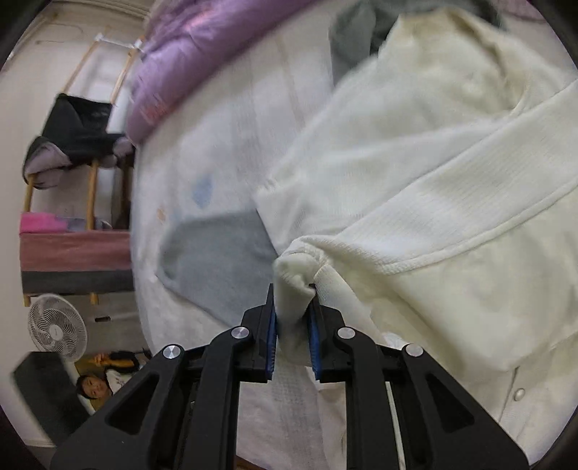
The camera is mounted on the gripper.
### Along the viewing direction, how far away is the spot at pixel (416,231) (inches)? Round it. Reply in plain English.
In camera coordinates, the spot at pixel (416,231) has a depth of 6 inches.

### Estimate the camera's range to the spot at pixel (279,51). In inches, please. Round it. Reply in plain English.
The depth at the spot at pixel (279,51) is 11 inches.

### Which one is farther, camera-wise: the spot at pixel (437,254) or the spot at pixel (229,86)? Reply in plain English.
Comparing how far the spot at pixel (437,254) and the spot at pixel (229,86) are from the camera, the farther is the spot at pixel (229,86).

### What's the range from the camera to the spot at pixel (283,70) (inches)? Round it. Reply in plain English.
From where the picture was taken, the spot at pixel (283,70) is about 10 inches away.

### Which has the larger distance to the camera, the spot at pixel (343,370) or the spot at pixel (397,221)? Reply in plain English.
Of the spot at pixel (343,370) and the spot at pixel (397,221), the one with the larger depth is the spot at pixel (397,221).

